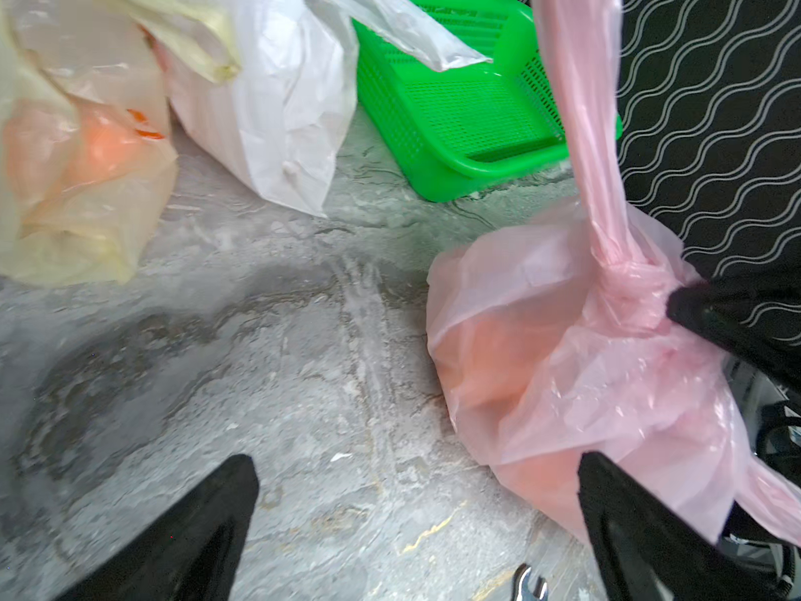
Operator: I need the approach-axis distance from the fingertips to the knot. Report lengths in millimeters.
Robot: 93 mm.
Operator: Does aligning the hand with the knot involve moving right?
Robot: Yes.
